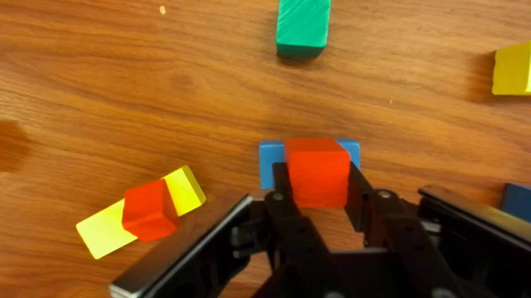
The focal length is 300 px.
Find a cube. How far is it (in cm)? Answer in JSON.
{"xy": [316, 156], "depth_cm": 14.5}
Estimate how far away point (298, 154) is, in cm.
14.5
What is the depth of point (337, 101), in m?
0.20
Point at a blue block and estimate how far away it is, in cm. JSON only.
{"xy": [271, 146], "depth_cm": 17.7}
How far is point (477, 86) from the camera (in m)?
0.19
